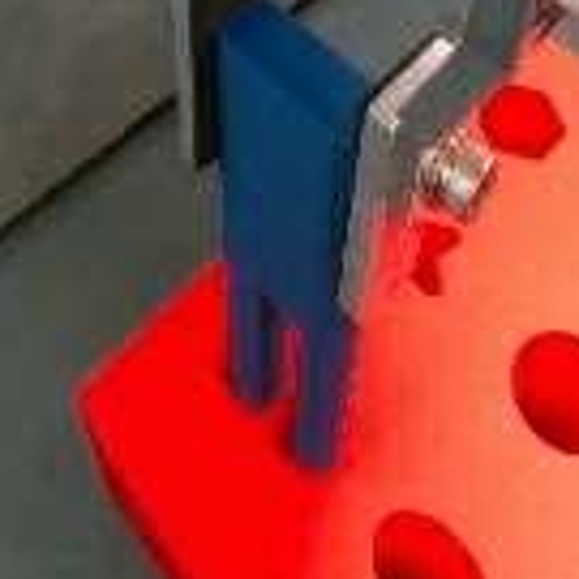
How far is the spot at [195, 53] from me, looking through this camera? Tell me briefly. Its depth is about 13.7 centimetres.
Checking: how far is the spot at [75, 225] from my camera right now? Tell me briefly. About 30.9 centimetres from the camera.
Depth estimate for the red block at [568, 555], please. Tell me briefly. Somewhere near 19.1 centimetres.
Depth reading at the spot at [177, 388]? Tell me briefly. Its depth is about 21.5 centimetres.
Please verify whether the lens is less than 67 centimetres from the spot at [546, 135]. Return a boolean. True
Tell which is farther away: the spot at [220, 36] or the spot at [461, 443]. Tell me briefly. Probably the spot at [461, 443].
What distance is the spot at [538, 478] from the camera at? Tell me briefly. The depth is 20.2 centimetres.
